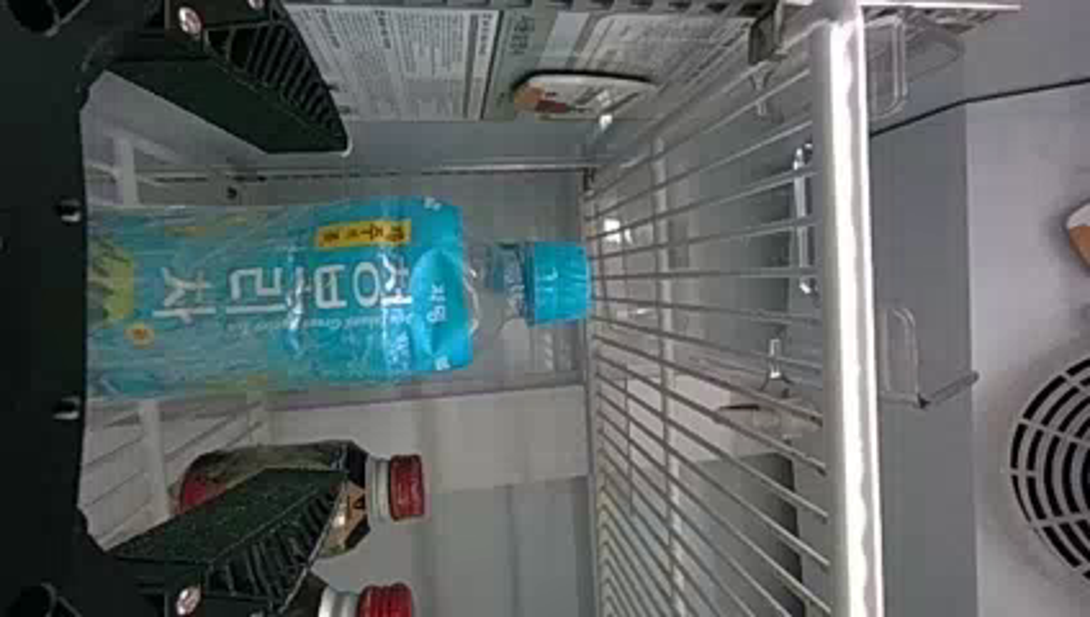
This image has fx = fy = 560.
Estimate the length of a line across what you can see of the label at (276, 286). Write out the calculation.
Actual span: about 5.8 cm
Opposite edges: (273, 209), (281, 386)
Apparent span = sqrt((281 - 273)^2 + (386 - 209)^2) = 177 px
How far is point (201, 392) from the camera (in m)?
0.178
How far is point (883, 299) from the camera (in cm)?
41.8
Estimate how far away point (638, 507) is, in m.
0.402
